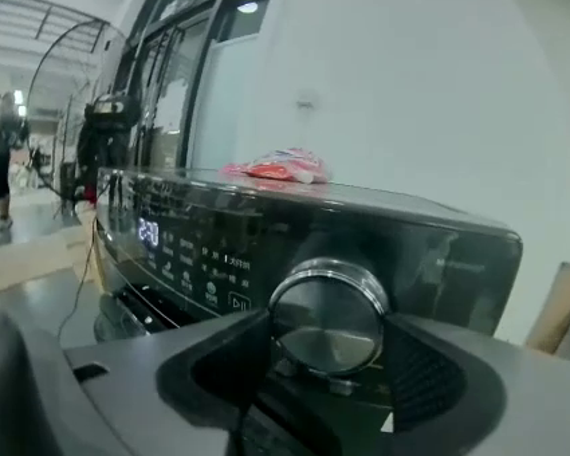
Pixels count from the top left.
1. What's the range from the camera to the dial at pixel column 326, row 317?
0.087 metres
2. How far does the dial at pixel column 326, row 317 sit from the spot at pixel column 199, row 63?
2.204 metres
3. Distance of the spot at pixel column 195, row 116 from the lens?
1.661 metres
4. what depth is the spot at pixel column 435, row 73 at
0.526 metres
5. Give the depth of the spot at pixel column 348, row 293 relative to the camera.
0.083 metres
6. Distance of the spot at pixel column 488, row 185 from the lens?
0.510 metres
